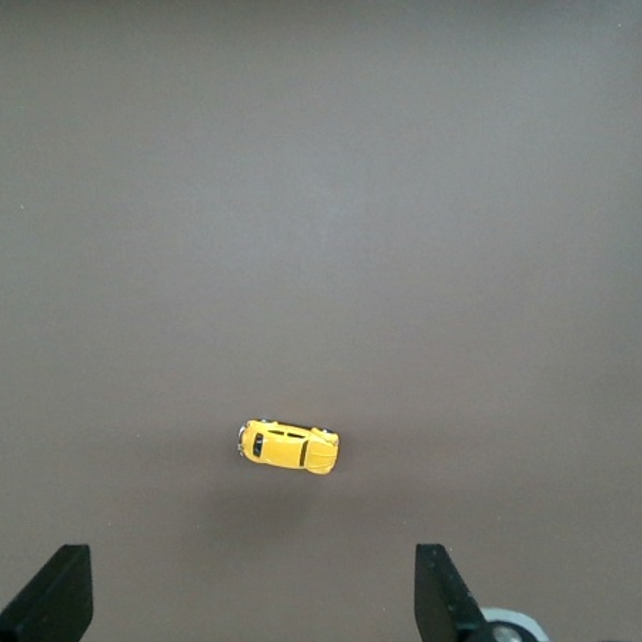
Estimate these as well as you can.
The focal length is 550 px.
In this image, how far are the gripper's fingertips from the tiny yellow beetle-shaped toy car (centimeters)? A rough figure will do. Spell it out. Forty-three centimetres
